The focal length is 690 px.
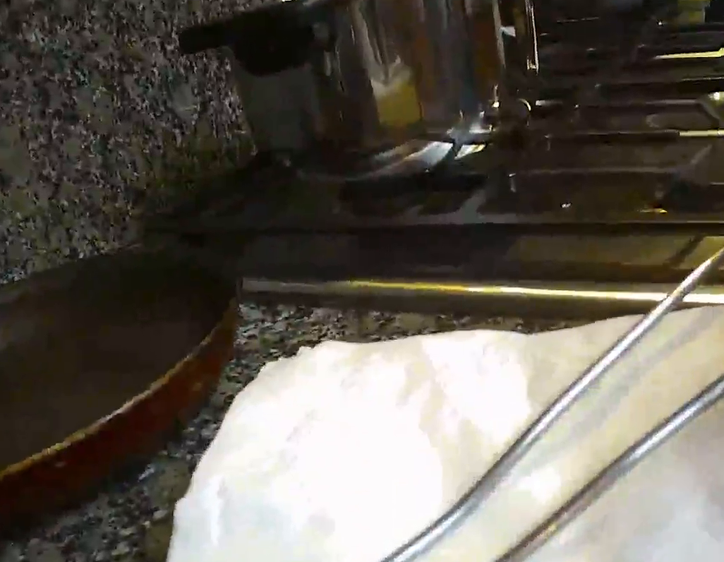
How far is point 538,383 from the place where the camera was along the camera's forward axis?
0.178 metres

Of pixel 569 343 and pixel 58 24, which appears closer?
pixel 569 343

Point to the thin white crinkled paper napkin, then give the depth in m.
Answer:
(685, 524), 0.124 m

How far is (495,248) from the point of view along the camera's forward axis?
34.7 cm

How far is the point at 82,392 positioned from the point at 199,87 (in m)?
0.367

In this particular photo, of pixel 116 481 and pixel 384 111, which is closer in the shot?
pixel 116 481

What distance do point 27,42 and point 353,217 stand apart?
10.43 inches

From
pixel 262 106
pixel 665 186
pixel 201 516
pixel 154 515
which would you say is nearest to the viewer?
pixel 201 516

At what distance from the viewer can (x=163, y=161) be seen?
1.924 ft

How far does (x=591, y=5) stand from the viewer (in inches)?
35.91

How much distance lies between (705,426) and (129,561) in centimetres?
19.0

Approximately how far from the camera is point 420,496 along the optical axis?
155 mm

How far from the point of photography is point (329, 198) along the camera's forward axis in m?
0.444

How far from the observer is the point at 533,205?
0.366 meters

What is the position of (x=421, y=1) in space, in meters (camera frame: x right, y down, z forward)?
(0.030, -0.147, 0.377)

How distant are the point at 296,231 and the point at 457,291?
0.406ft

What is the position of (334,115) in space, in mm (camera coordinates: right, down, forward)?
(-16, -96, 416)

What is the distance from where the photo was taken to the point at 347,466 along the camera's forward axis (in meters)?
0.167
